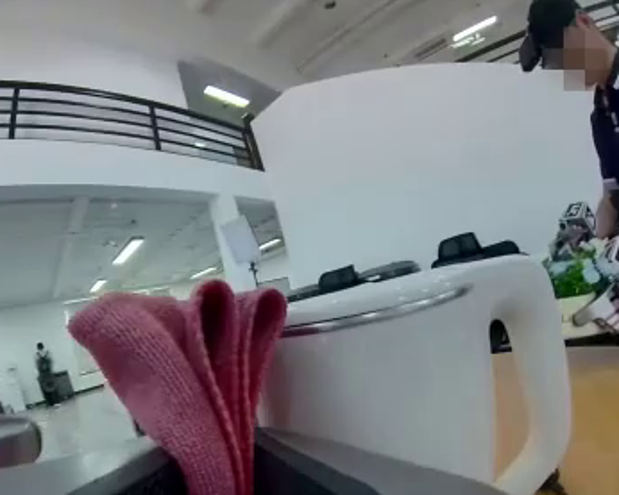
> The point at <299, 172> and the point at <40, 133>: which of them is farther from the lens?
Farther: the point at <299, 172>
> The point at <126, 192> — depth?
Roughly 2.27 m from the viewpoint.
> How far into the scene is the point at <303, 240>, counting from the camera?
Approximately 3.57 m.
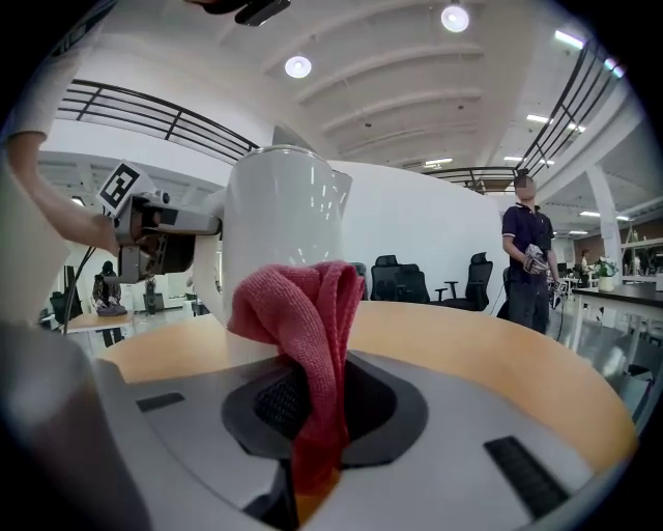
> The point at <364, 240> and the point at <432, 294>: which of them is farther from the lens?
Farther: the point at <364, 240>
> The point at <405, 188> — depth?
Roughly 2.60 m from the viewpoint.
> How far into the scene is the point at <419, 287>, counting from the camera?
Approximately 2.31 m.
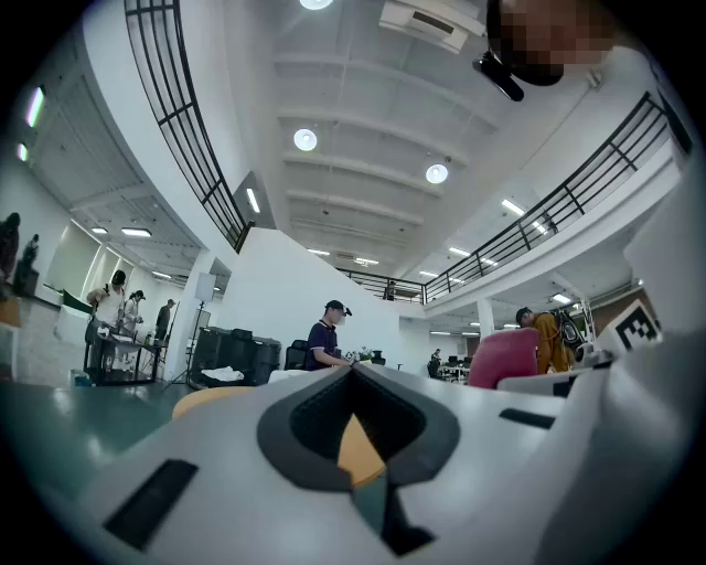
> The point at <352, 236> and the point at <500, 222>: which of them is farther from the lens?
Farther: the point at <352, 236>
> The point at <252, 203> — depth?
Roughly 5.31 m from the viewpoint.
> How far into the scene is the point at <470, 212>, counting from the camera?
Approximately 4.74 m.
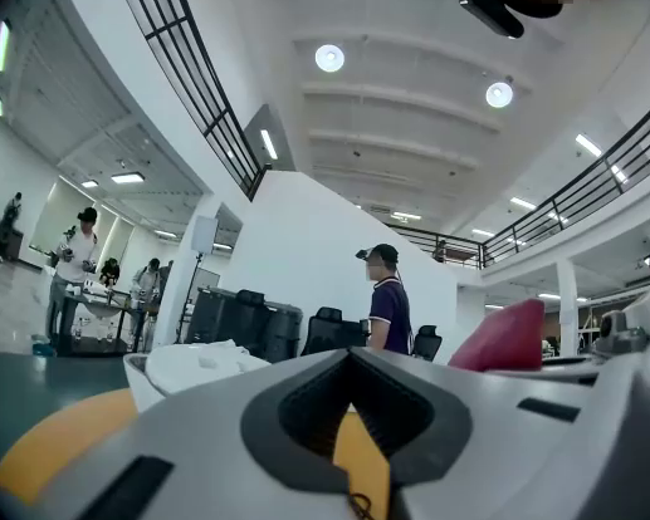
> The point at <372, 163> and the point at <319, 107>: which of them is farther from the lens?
Farther: the point at <372, 163>
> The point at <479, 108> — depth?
Roughly 3.21 m from the viewpoint.
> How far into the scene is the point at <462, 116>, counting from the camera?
Approximately 3.50 m.
